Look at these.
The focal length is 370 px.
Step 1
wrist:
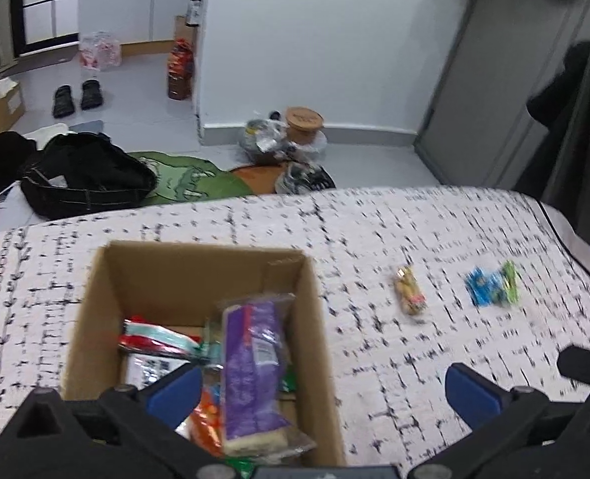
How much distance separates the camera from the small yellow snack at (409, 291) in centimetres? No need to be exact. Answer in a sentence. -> The small yellow snack at (409, 291) lies at roughly 36 centimetres from the camera.
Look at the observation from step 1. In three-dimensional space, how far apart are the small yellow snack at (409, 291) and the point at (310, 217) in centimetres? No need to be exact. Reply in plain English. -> Straight-line distance, the small yellow snack at (409, 291) to the point at (310, 217): 14 centimetres.
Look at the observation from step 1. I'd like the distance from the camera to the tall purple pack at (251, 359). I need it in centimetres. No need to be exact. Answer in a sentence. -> Looking through the camera, the tall purple pack at (251, 359) is about 24 centimetres away.
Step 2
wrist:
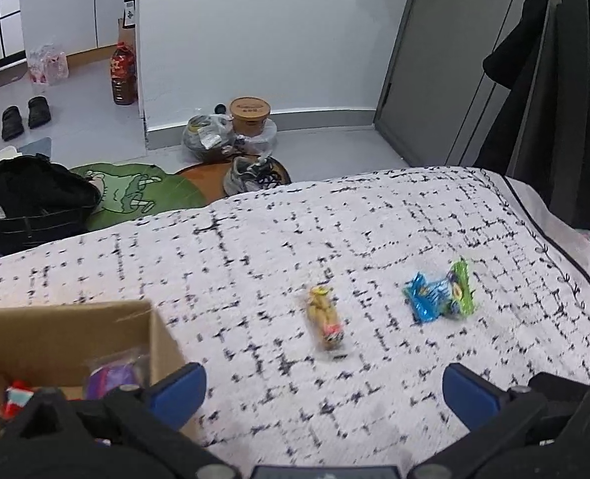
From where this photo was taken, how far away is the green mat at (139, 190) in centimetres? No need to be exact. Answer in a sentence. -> The z-distance from the camera to the green mat at (139, 190) is 109 centimetres.
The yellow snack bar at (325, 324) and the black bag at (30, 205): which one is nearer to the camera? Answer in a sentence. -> Out of the yellow snack bar at (325, 324) and the black bag at (30, 205), closest to the camera is the yellow snack bar.
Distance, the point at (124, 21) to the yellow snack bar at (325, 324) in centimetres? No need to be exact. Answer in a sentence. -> The estimated distance from the yellow snack bar at (325, 324) to the point at (124, 21) is 147 centimetres.
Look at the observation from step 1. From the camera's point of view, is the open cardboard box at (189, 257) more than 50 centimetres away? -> nope
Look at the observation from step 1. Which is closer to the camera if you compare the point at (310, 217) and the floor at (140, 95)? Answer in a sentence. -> Between the point at (310, 217) and the floor at (140, 95), the one more in the foreground is the point at (310, 217).
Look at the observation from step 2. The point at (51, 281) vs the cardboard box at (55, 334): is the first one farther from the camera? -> yep
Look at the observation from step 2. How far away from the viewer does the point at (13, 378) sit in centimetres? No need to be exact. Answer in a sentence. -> The point at (13, 378) has a depth from the camera of 21 centimetres.
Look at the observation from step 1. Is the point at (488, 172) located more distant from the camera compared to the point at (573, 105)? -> yep
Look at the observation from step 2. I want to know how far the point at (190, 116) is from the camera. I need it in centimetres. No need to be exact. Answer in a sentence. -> The z-distance from the camera to the point at (190, 116) is 127 centimetres.
